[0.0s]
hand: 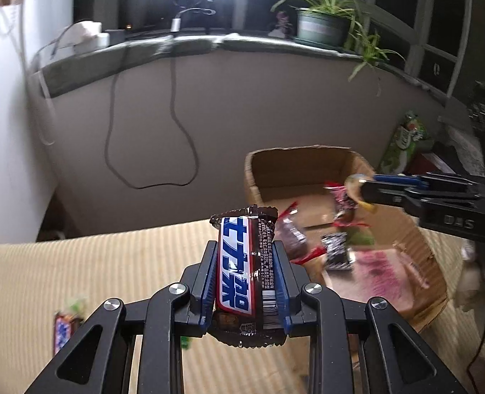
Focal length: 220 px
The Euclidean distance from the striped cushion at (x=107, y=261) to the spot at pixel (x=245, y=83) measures 44.8cm.
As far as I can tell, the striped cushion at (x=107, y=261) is 21.1cm from the camera.
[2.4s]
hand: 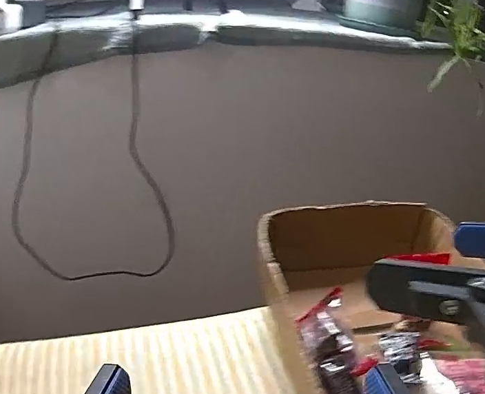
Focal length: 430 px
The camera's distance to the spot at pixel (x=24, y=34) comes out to 45.4cm.
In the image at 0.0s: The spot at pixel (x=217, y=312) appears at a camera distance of 8.9cm.
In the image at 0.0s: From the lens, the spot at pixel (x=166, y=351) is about 5.1cm away.
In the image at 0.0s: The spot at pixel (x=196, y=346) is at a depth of 16.3cm.
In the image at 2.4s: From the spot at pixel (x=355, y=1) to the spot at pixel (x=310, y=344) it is 59.0cm.
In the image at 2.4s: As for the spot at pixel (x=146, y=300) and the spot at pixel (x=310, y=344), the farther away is the spot at pixel (x=146, y=300).
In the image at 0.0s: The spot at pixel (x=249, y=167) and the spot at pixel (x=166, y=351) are 21.7cm apart.
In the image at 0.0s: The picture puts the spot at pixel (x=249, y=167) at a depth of 25.0cm.
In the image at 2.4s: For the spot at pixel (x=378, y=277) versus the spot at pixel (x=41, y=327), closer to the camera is the spot at pixel (x=378, y=277).
